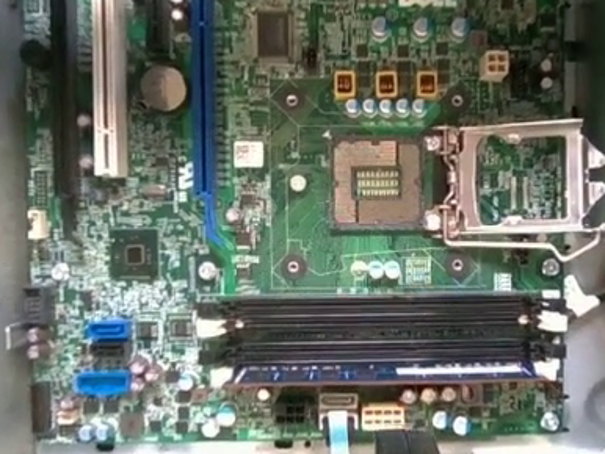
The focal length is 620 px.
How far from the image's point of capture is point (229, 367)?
0.884ft

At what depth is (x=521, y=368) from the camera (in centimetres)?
25.9

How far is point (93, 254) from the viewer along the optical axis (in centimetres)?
28.9

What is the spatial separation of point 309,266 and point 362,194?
0.04 metres

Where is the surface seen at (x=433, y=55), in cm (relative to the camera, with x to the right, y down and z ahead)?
(5.9, -7.8, 27.9)

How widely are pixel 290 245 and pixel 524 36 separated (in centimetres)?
14.2

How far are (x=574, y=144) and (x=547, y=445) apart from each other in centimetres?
14.3

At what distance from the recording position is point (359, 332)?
27.6 centimetres

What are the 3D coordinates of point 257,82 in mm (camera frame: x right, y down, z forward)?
(-19, -65, 285)

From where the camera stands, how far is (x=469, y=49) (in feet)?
0.91

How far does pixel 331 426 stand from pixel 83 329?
121 millimetres

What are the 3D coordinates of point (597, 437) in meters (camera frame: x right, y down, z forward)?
(0.143, 0.102, 0.283)

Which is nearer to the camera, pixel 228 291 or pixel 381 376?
pixel 381 376

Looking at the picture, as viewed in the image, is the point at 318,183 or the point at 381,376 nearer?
the point at 381,376

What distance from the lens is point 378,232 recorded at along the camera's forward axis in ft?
0.92

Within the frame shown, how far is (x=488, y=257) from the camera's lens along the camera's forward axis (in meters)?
0.28

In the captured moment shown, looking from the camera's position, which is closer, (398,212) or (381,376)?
(381,376)

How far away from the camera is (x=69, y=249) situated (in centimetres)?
29.0

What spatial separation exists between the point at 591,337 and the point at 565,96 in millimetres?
115

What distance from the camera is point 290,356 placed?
278 millimetres

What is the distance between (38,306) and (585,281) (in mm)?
251
